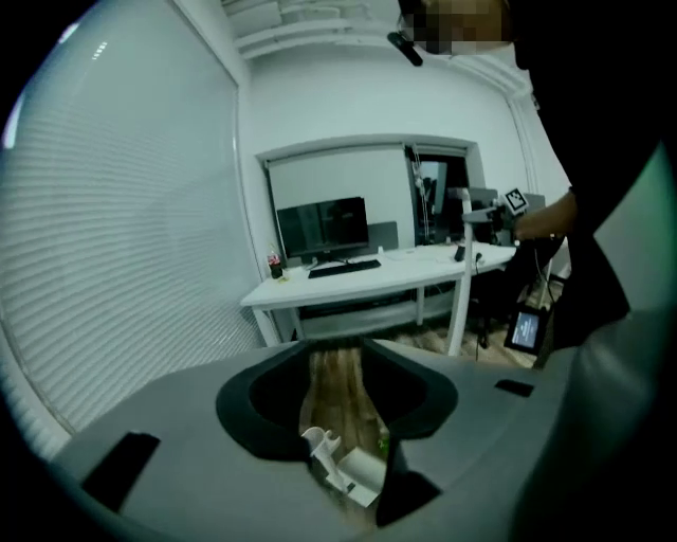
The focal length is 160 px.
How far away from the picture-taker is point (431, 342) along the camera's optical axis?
1128mm

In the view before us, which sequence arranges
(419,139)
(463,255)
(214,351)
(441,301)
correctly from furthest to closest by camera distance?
1. (441,301)
2. (419,139)
3. (463,255)
4. (214,351)

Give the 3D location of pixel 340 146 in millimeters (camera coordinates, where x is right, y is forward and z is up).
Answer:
(35, 1203, 1066)

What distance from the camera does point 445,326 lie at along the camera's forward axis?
1.25 metres

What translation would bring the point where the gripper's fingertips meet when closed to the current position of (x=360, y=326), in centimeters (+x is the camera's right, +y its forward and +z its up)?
(22.0, 134.2, -50.3)

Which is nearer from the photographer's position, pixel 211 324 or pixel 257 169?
pixel 211 324

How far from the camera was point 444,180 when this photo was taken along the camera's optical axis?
4.544ft

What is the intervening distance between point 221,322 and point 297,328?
0.79 m

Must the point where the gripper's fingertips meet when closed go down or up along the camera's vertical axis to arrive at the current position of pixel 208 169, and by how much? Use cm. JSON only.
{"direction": "up", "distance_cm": 55.1}

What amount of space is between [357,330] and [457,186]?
1882mm

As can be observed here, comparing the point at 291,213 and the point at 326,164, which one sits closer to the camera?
the point at 291,213

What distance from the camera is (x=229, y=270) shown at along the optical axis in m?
0.75

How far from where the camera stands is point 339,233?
1.10 meters

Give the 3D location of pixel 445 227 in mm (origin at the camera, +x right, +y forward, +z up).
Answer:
(894, 1131, 334)

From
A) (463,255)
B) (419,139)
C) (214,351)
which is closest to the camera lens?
(214,351)

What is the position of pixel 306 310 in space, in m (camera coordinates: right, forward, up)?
(-0.363, 1.885, -0.520)

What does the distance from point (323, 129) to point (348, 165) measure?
0.37m

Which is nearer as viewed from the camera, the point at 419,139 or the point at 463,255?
the point at 463,255

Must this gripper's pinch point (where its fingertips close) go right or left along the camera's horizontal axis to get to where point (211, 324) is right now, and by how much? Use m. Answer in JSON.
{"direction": "left", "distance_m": 0.536}

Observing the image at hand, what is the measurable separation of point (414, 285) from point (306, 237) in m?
0.77

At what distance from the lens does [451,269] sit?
0.69 m

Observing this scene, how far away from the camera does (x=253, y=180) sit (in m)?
1.05

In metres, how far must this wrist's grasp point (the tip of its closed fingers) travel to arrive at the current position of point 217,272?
0.79

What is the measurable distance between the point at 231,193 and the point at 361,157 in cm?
108.5

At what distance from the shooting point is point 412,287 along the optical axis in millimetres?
725

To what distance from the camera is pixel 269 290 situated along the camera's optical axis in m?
0.85

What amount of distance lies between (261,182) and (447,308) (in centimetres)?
212.9
